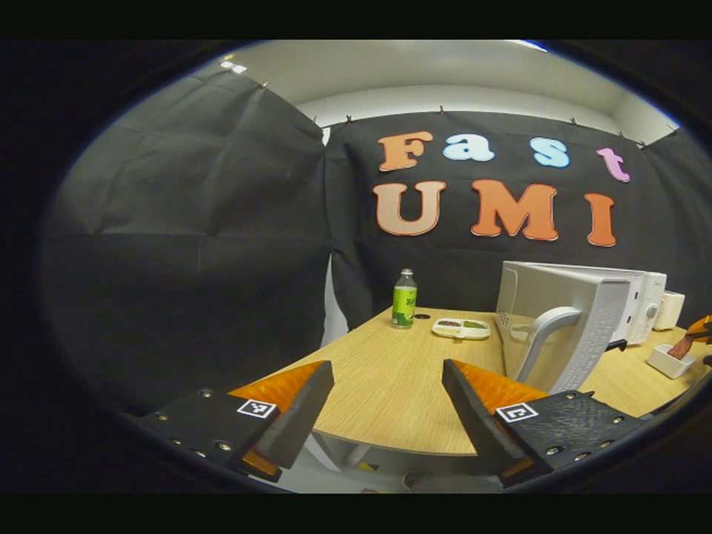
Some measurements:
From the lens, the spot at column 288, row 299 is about 103.8 cm away.
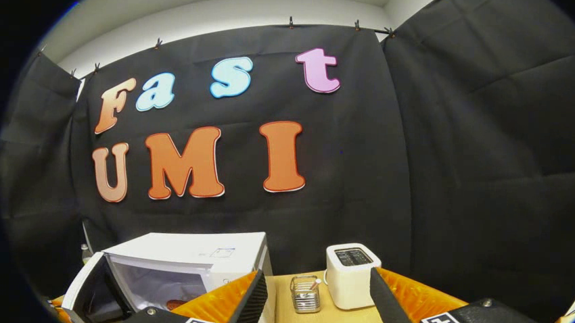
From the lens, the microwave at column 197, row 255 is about 36.9 cm away.
